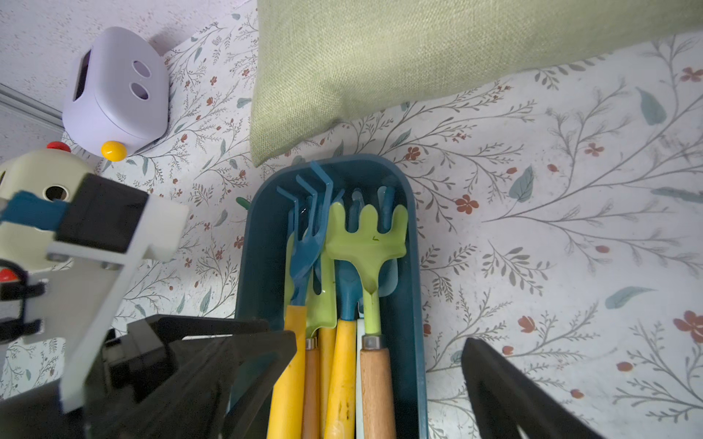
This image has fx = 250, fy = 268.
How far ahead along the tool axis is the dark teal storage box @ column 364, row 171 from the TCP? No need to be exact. 16 centimetres
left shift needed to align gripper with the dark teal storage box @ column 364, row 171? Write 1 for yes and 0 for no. 0
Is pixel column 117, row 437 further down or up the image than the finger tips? down
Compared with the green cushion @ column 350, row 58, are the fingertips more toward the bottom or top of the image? bottom
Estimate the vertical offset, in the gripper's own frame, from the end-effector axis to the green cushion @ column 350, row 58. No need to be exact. 10 centimetres up
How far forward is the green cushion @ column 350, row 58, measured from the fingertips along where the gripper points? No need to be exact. 16 centimetres
